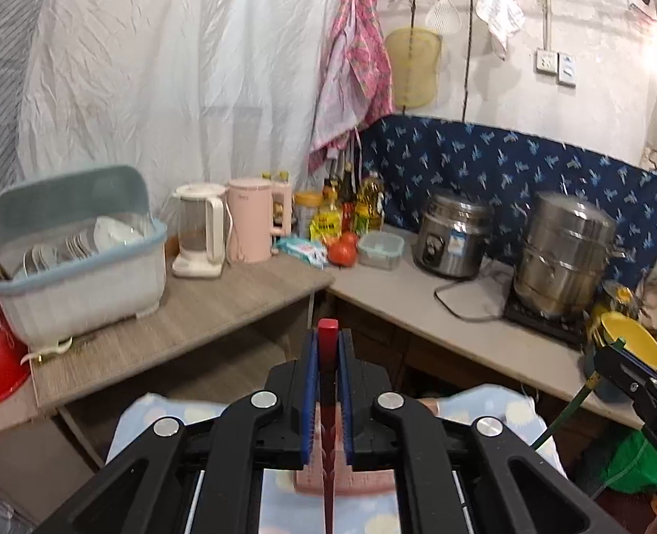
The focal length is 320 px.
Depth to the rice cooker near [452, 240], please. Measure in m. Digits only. 0.947
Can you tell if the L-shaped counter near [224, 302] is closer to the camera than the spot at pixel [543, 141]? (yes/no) Yes.
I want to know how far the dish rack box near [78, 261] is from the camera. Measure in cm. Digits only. 44.2
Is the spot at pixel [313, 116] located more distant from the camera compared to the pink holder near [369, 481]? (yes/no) Yes.
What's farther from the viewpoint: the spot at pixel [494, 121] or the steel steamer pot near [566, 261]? spot at pixel [494, 121]
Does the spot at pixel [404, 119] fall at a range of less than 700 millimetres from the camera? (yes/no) No.
